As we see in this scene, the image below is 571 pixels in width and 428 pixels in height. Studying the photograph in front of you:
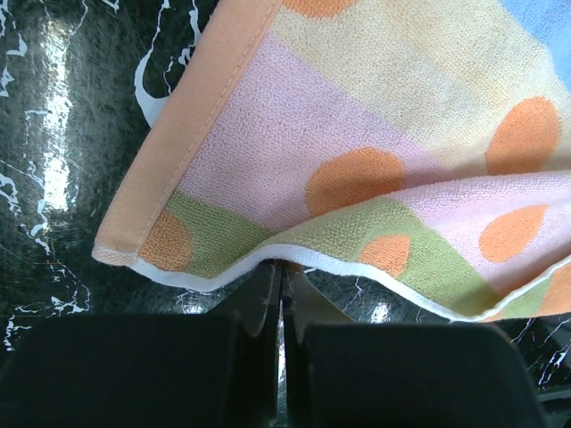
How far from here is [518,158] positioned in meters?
0.165

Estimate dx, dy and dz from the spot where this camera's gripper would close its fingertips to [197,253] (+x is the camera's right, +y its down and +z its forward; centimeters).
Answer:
(-3.2, -0.5, -1.6)

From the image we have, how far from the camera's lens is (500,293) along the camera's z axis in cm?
20.1

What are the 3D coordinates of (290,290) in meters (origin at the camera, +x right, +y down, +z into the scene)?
(0.001, 0.021, 0.099)

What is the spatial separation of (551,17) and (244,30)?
4.87 inches

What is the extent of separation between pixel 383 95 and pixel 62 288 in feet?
0.455

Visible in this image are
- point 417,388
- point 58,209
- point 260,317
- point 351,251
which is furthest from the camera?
point 351,251

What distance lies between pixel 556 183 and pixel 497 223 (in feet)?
0.100

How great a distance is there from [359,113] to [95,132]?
0.090m

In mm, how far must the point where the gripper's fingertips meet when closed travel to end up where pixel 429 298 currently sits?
86

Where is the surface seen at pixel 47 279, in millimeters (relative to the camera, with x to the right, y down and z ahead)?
(-86, 23, 124)

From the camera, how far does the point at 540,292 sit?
21.2 cm

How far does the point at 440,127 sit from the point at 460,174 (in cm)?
2.9

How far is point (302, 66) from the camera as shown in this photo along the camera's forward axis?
11.5 centimetres

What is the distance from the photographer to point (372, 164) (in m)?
0.141

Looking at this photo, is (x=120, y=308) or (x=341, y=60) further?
(x=120, y=308)

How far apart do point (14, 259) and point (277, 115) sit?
0.103m

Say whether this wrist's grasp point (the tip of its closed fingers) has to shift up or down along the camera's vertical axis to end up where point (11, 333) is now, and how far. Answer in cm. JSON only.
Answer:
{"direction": "down", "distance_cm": 2.5}

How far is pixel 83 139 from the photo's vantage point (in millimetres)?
108

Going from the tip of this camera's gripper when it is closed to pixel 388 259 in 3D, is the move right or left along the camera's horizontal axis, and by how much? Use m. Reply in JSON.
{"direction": "right", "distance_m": 0.047}

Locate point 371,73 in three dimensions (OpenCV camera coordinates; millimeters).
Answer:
(30, -51, 124)

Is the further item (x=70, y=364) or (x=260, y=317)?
(x=260, y=317)

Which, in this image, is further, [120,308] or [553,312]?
[553,312]

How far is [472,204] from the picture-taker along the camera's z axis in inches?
5.89

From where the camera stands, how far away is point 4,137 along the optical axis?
10.1cm

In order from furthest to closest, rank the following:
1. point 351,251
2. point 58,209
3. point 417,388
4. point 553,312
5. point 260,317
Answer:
1. point 553,312
2. point 351,251
3. point 58,209
4. point 260,317
5. point 417,388

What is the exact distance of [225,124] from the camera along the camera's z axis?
0.117 metres
